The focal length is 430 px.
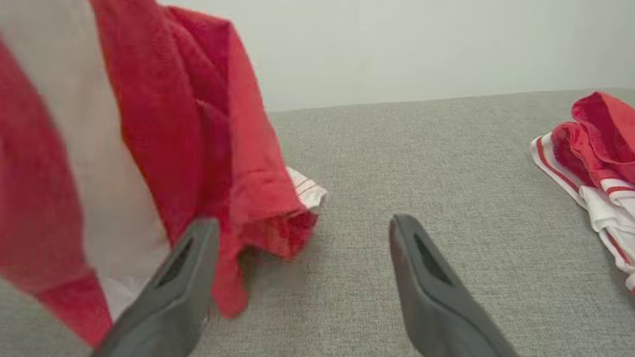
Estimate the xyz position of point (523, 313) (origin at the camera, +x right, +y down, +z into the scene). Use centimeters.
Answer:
(9.8, 6.4, 20.4)

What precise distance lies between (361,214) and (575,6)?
0.479 meters

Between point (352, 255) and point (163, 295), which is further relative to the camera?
point (352, 255)

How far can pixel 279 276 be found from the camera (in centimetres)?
23.4

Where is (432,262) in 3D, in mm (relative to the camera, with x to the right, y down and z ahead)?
(24, 18, 91)

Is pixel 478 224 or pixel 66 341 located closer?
pixel 66 341

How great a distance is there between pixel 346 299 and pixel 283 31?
1.488ft

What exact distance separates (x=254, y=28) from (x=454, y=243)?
1.467 feet

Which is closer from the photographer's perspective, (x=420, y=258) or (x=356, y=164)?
(x=420, y=258)

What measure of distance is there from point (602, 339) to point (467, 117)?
9.34 inches

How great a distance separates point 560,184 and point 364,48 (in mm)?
370

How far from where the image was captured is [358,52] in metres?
0.594

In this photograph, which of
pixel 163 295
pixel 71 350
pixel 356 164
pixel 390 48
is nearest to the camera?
pixel 163 295

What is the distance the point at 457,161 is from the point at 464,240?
3.47 inches

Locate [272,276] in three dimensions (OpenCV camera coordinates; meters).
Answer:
(-0.025, 0.054, 0.235)

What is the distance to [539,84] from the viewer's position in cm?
60.4

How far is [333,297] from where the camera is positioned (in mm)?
220

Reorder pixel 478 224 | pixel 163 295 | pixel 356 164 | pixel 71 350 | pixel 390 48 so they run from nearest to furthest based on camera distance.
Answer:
pixel 163 295
pixel 71 350
pixel 478 224
pixel 356 164
pixel 390 48

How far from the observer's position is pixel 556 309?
0.204m

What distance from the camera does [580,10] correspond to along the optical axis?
0.551 metres

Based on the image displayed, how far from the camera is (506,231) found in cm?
24.9

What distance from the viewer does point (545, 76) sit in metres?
0.599

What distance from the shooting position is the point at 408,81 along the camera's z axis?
2.005ft
